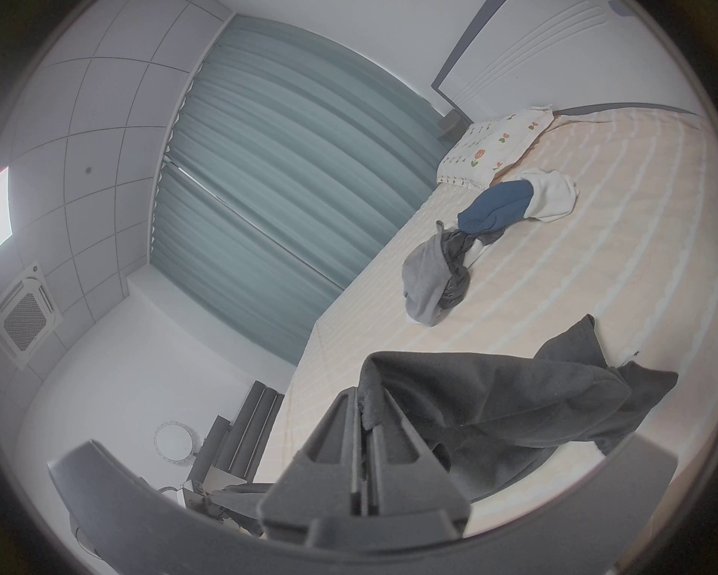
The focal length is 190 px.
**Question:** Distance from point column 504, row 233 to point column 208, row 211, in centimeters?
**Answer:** Around 234.6 cm

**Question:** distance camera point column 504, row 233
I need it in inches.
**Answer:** Around 16.4 in

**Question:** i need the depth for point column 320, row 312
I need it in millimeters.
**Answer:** Around 2115 mm

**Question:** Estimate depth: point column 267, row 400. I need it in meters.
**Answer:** Around 2.189 m

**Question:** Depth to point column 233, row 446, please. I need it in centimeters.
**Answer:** Around 154.3 cm

